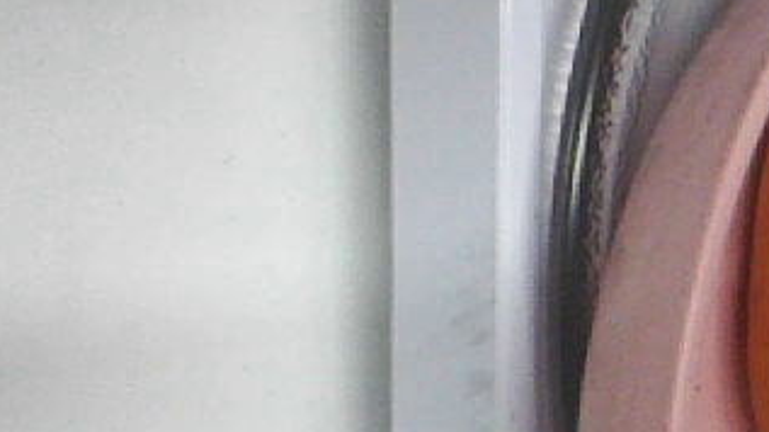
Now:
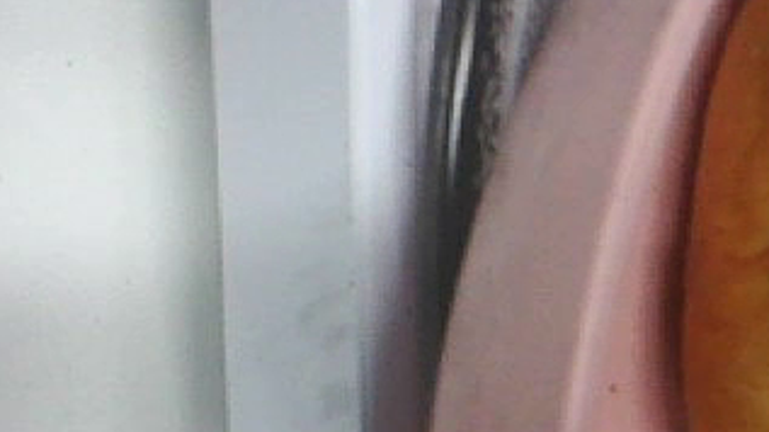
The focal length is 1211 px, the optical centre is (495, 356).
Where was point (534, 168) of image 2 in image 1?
[633, 229]
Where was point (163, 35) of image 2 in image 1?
[351, 110]
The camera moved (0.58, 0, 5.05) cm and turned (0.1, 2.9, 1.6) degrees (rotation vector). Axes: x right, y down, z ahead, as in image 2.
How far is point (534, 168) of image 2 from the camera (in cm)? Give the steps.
In image 1: (633, 229)
Lens distortion: small
Without the rotation = (633, 229) rotated by (-0.1, -2.9, -1.6) degrees = (568, 229)
Shift in y = 229 - 168 = 61 px
Pixels from centre = 229 - 356 = -127 px
Depth = (focal length * move down - pixels from centre * move ahead) / shift = (1211 * 0 - (-127) * 5.05) / 61 = (0 - (-641.35)) / 61 = 641.35 / 61 = 10.5 cm
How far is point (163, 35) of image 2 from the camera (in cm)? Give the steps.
In image 1: (351, 110)
Lens distortion: small
Without the rotation = (351, 110) rotated by (-0.1, -2.9, -1.6) degrees = (282, 115)
Shift in x = 282 - 163 = 119 px
Pixels from centre = 282 - 495 = -213 px
Depth = (focal length * move right - pixels from centre * move ahead) / shift = (1211 * 0.58 - (-213) * 5.05) / 119 = (702.38 - (-1075.65)) / 119 = 1778.03 / 119 = 14.9 cm
